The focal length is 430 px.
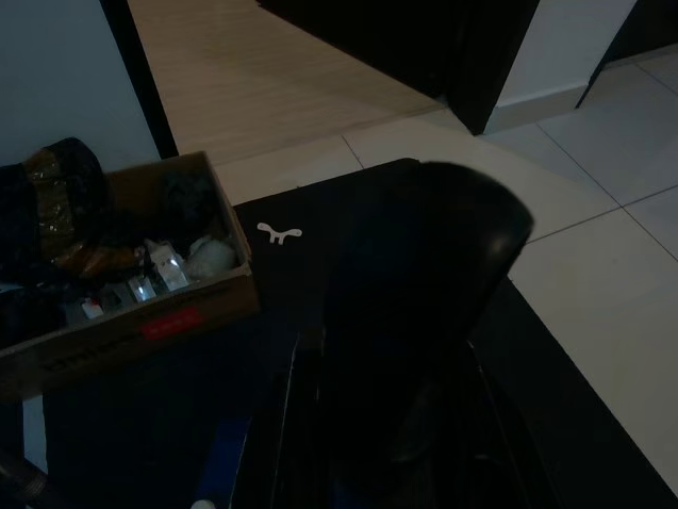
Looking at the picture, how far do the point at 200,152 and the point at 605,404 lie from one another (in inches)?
36.51

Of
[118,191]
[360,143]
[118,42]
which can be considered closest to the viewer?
[118,42]

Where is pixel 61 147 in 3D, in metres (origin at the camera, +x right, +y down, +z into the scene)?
(-0.481, -0.185, 0.735)

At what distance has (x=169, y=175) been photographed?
2.950 ft

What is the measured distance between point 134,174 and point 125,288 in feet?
0.792

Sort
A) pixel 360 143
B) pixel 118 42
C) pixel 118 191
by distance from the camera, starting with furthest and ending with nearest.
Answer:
pixel 360 143 > pixel 118 191 > pixel 118 42

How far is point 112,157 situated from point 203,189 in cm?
18.3

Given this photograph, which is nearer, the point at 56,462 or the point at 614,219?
the point at 56,462

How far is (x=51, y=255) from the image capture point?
0.728m

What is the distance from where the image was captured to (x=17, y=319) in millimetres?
715

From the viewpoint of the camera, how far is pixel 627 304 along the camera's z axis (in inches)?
36.28

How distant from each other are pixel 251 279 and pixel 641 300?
0.828 meters

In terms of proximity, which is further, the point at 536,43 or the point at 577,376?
the point at 536,43

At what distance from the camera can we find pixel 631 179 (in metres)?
1.159

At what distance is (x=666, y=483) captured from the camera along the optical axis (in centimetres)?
66.6

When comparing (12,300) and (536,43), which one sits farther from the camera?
(536,43)

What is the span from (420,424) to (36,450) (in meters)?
0.921

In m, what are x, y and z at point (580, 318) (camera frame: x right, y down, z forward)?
(0.504, 0.134, 0.896)

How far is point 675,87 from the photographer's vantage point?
1.419 m

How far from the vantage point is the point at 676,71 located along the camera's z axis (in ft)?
4.834

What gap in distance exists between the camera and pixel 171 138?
2.857 feet

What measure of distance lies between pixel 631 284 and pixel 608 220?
18.9 centimetres

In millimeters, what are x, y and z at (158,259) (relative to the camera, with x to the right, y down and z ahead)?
(-340, 8, 803)
